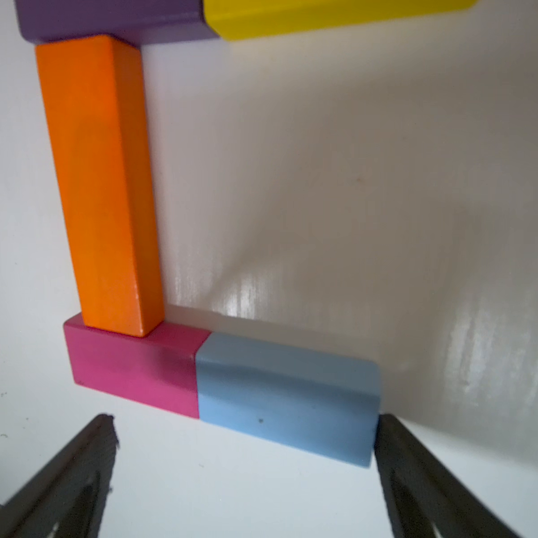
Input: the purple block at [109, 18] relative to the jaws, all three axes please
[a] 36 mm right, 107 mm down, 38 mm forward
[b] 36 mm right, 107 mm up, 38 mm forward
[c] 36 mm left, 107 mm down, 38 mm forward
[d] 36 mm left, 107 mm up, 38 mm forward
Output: [d]
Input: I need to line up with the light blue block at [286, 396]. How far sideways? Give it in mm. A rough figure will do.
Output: 15 mm right
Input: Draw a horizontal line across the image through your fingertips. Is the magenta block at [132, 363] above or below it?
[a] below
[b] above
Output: [b]
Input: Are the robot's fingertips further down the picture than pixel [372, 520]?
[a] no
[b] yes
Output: [a]
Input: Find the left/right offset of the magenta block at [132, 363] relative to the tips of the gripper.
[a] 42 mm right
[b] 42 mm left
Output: [b]
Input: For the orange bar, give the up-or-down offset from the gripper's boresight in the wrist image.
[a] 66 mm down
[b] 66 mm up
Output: [b]
